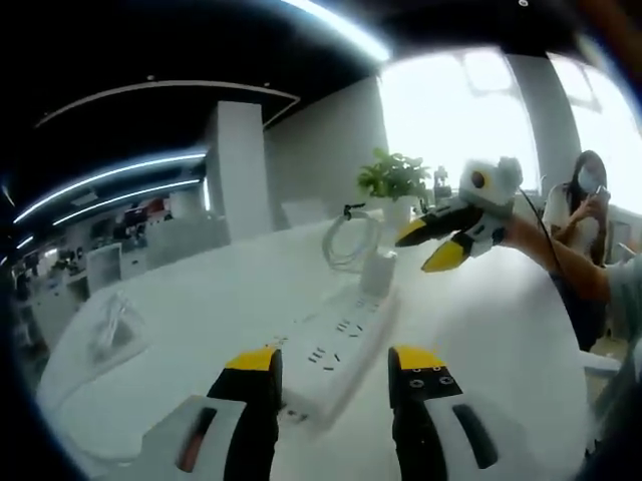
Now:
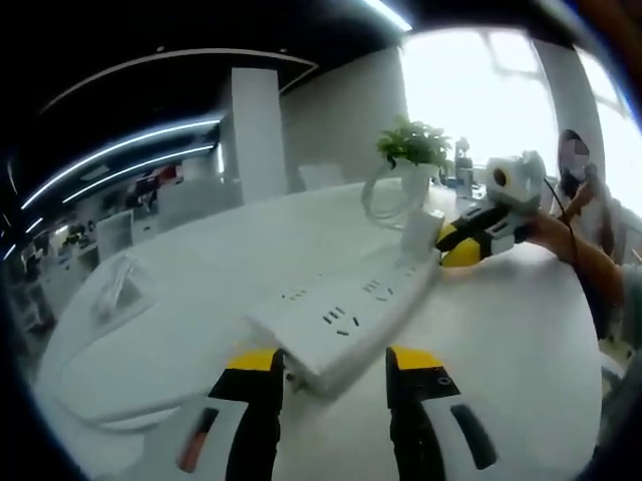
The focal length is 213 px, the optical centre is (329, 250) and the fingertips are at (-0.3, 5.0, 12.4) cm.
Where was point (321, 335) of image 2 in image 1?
[310, 372]
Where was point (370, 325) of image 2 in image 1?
[349, 359]
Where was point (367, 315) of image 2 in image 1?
[345, 351]
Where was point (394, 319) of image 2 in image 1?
[368, 351]
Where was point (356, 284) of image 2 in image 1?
[330, 325]
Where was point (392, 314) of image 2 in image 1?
[365, 347]
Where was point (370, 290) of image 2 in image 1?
[342, 329]
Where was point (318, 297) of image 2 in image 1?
[300, 341]
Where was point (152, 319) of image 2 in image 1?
[146, 360]
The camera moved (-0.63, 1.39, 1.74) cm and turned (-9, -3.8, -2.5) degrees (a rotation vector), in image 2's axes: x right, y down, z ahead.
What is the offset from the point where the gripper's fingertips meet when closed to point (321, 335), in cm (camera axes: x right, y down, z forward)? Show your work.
Match in image 1: (310, 372)
Lens distortion: too large to triangulate
Estimated depth: about 12.8 cm
Right of the camera: about -0.5 cm
Down from the camera: about 5.4 cm
Offset = (right, down, depth) - fingertips = (-0.5, 5.4, 12.8) - (-0.3, 5.0, 12.4) = (-0.2, 0.4, 0.4) cm
Is that point where the fingertips would close? yes
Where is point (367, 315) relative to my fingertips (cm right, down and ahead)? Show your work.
Match in image 1: (345, 351)
Lens distortion: too large to triangulate
Estimated depth: about 14.7 cm
Right of the camera: about 2.8 cm
Down from the camera: about 4.7 cm
Offset = (right, down, depth) - fingertips = (2.8, 4.7, 14.7) - (-0.3, 5.0, 12.4) = (3.1, -0.3, 2.3) cm
Is that point where the fingertips would close? no
